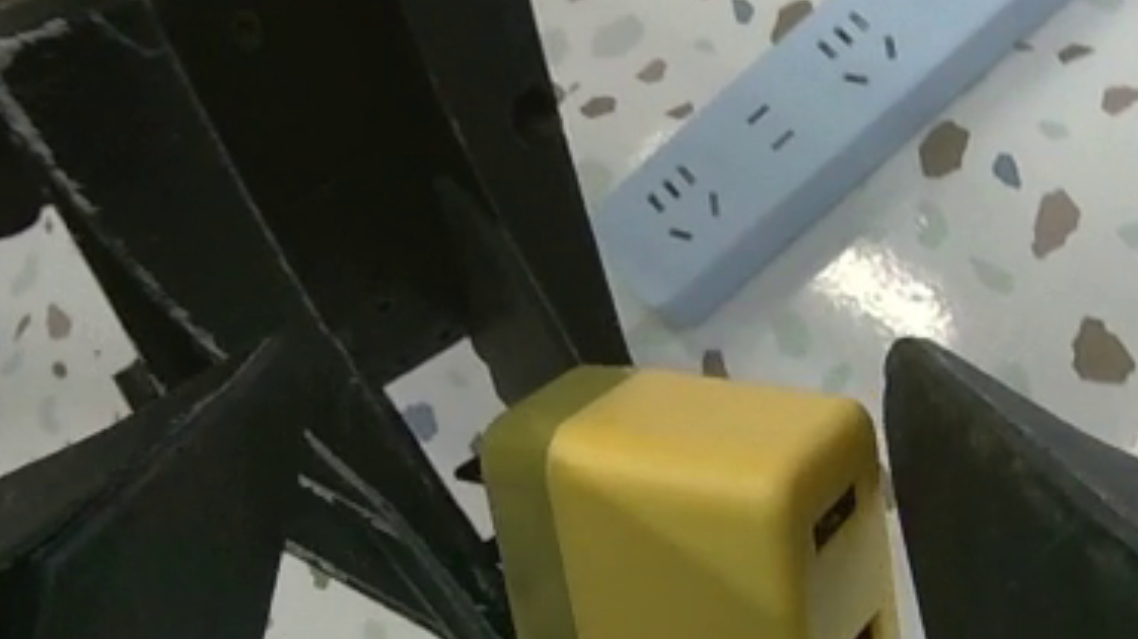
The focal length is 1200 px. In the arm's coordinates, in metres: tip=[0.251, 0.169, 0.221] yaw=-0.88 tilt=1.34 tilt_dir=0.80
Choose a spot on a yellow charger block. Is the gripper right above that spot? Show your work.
Yellow charger block: pixel (689, 521)
Where the gripper would land: (945, 588)
Error right in the image: about 0.013 m (measured parallel to the ground, though from here the point appears left of the landing spot)
Error up in the image: about -0.021 m (measured parallel to the ground, though from here the point appears above the landing spot)
Image right, in the arm's axes = (cos(yaw), sin(yaw)) = (cos(-0.88), sin(-0.88)) = (0.637, -0.771)
Image up, in the arm's axes = (-sin(yaw), cos(yaw)) = (0.771, 0.637)
Move = error right * image right + error up * image up = 0.013 * (0.637, -0.771) + (-0.021) * (0.771, 0.637) = (-0.008, -0.023) m
Target = tip + move = (0.251, 0.169) + (-0.008, -0.023) = (0.243, 0.146) m
Length of the move = sqrt((-0.008)^2 + (-0.023)^2) = 0.024 m
Lined up (within 0.02 m)? 0.024 >= 0.02, so no
